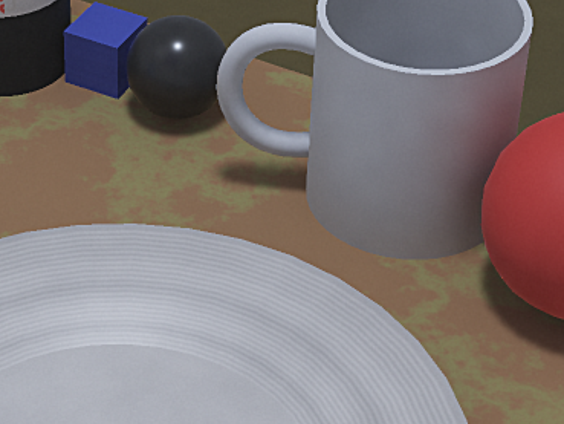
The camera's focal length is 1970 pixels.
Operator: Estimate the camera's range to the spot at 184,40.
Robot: 79 cm
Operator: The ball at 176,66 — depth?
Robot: 79 cm
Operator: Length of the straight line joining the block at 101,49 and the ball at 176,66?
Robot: 4 cm
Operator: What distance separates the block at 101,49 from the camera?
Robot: 82 cm
